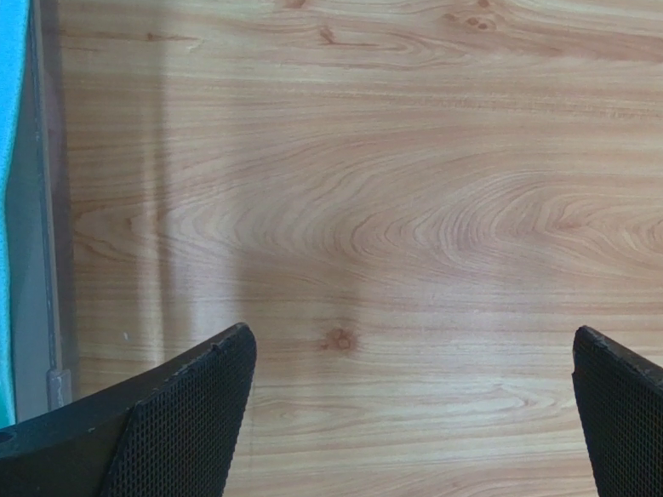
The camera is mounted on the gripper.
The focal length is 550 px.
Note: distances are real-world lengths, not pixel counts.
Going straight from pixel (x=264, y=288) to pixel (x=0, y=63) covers 13.3 cm.
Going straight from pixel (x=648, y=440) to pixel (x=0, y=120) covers 17.4 cm.
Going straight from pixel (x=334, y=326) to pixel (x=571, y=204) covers 13.5 cm.
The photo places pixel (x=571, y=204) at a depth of 27.0 cm.
